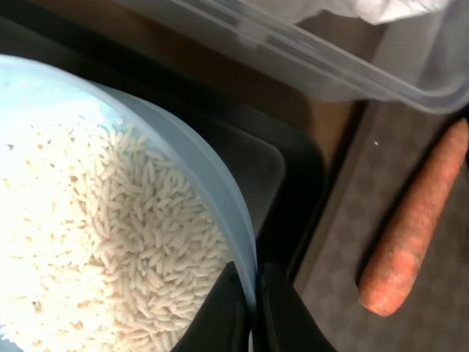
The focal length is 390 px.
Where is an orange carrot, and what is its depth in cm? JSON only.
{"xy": [393, 264], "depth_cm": 22.5}
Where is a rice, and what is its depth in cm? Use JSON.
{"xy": [102, 250], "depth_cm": 12.0}
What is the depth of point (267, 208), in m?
0.24
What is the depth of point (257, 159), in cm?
23.6
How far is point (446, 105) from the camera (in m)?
0.15
